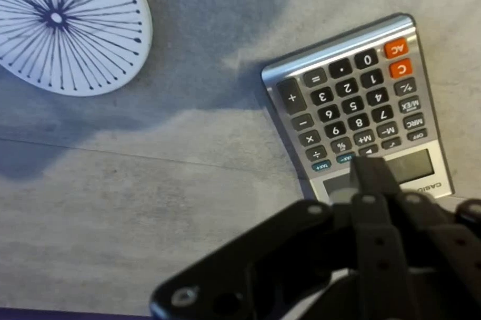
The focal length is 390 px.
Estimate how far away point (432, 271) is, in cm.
9.7
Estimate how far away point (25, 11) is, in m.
0.224
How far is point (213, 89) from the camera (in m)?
0.260
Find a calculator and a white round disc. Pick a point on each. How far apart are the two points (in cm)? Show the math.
Calculator: pixel (349, 86), depth ≈ 24.8 cm
White round disc: pixel (54, 9), depth ≈ 22.4 cm
Difference in the image plane ≈ 17.9 cm
Depth difference = 24.8 − 22.4 = 2.4 cm
Distance = √(difference in the image plane² + depth difference²) = √(17.9² + 2.4²) = 18.1 cm
